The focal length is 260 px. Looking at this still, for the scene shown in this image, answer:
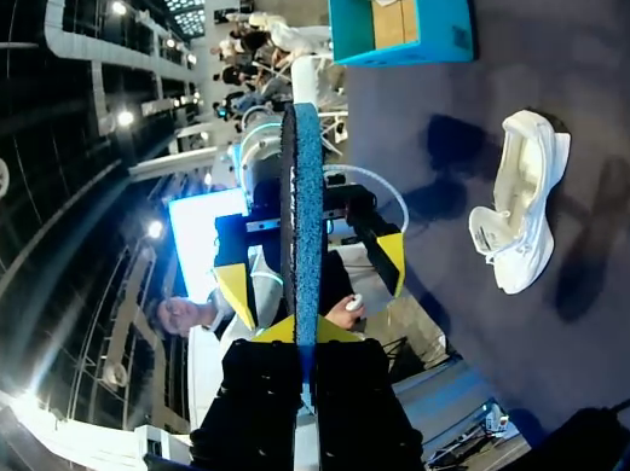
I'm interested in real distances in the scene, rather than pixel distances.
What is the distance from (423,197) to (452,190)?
10.9 centimetres

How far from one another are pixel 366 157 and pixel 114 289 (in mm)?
5894

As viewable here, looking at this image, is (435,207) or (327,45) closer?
(435,207)

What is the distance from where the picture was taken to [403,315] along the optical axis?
2269mm

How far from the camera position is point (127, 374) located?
11.873 feet

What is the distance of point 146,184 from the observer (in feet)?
19.167

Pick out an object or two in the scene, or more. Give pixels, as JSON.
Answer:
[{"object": "insole", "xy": [301, 204]}]

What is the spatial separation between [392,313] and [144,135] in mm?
7418

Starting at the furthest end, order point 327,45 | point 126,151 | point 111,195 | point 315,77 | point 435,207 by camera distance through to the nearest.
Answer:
point 126,151 > point 111,195 > point 327,45 > point 315,77 > point 435,207

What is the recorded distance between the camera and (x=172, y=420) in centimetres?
406.7

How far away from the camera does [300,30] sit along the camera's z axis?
1.584 metres

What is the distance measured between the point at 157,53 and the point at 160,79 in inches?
34.40

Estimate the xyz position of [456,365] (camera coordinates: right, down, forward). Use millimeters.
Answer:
(568, 528, 811)

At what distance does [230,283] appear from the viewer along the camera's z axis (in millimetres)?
145

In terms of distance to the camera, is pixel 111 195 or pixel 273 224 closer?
pixel 273 224

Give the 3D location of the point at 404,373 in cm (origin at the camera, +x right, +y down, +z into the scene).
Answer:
(86.9, 134.7, 209.7)

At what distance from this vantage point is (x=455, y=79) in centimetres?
38.2

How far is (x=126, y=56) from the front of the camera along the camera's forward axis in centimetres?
399.3
